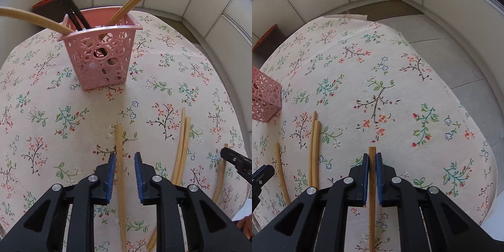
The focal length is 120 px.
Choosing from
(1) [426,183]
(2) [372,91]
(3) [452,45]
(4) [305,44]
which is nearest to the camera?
(1) [426,183]

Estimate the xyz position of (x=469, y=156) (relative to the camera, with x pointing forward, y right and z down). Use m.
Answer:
(0.117, 0.118, 0.038)

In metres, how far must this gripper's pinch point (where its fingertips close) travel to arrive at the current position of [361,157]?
0.017

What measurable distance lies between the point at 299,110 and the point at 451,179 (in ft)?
0.799

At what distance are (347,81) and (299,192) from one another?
0.625 feet

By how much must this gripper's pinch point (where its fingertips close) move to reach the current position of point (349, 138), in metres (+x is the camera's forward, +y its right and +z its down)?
(0.016, -0.031, -0.024)

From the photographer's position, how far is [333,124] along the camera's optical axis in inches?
5.93

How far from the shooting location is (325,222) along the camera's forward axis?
39 mm

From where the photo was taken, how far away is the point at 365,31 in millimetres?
182

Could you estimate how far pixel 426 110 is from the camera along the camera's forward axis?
0.137 meters

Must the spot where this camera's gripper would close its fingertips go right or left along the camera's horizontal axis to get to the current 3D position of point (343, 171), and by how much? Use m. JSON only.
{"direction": "left", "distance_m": 0.038}

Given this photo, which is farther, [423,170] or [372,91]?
[372,91]

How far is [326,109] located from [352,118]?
0.142ft

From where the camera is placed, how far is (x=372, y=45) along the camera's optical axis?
0.557 ft

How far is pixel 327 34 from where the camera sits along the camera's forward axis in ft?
0.659

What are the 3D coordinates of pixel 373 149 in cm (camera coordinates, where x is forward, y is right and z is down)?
(12.0, -0.5, 2.4)

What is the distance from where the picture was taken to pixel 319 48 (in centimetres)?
19.2

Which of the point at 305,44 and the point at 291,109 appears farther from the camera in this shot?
the point at 305,44

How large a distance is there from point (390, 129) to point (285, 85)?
0.233m

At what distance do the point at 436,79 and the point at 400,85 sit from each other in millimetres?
54

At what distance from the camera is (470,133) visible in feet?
0.408

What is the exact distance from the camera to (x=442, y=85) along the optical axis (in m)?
0.144

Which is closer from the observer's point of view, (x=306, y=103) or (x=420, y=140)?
(x=420, y=140)

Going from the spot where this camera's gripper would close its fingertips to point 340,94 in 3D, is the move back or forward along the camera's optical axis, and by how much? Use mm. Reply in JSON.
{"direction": "forward", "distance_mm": 29}

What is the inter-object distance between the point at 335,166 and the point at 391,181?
0.295ft

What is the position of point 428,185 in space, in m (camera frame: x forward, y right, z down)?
(0.120, 0.060, 0.070)

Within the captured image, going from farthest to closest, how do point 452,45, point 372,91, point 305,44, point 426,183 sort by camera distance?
point 452,45, point 305,44, point 372,91, point 426,183
